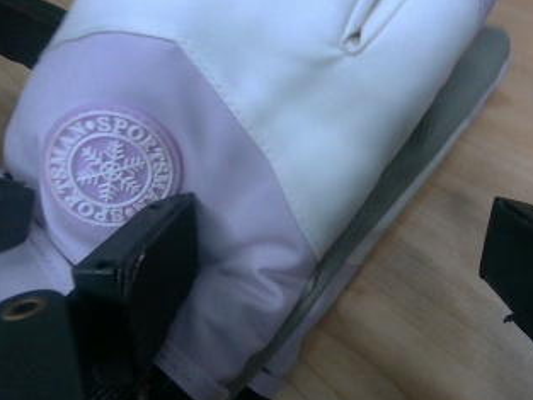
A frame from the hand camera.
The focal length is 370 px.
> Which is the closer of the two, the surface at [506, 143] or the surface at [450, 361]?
the surface at [450, 361]
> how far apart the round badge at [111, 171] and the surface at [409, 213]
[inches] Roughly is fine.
4 in
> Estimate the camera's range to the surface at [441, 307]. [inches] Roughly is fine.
4 in
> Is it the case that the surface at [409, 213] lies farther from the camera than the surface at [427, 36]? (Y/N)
Y
